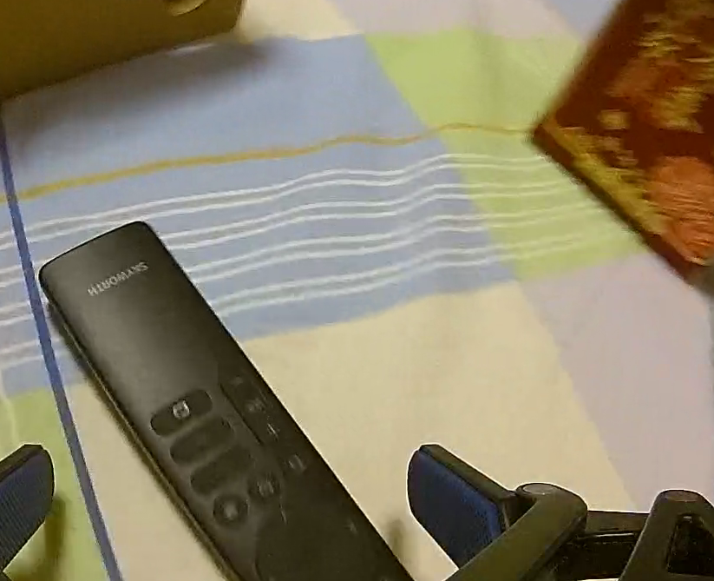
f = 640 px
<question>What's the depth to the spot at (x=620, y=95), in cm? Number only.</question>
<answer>25.6</answer>
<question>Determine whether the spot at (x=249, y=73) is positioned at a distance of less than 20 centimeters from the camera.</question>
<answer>No.</answer>
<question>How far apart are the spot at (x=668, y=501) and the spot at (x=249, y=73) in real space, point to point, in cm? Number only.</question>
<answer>23.1</answer>
